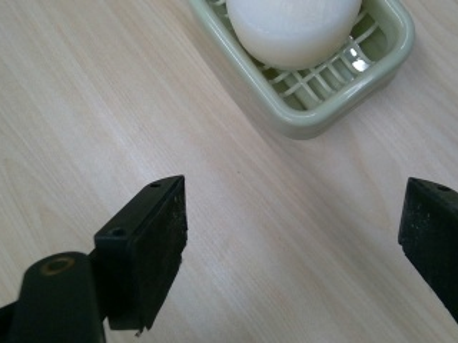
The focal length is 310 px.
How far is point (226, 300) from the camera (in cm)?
19.0
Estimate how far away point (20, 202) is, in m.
0.208
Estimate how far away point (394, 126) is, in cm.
18.4
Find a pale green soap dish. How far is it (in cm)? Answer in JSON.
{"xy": [308, 96], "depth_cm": 17.5}
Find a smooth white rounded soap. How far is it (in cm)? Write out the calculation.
Pixel: (291, 32)
Edge pixels: (236, 35), (348, 35)
Size in pixels = 348 - 236 = 112 px
Actual size: about 5.3 cm
Depth = focal length * actual size / size in pixels = 310 * 5.3 / 112 = 14.7 cm
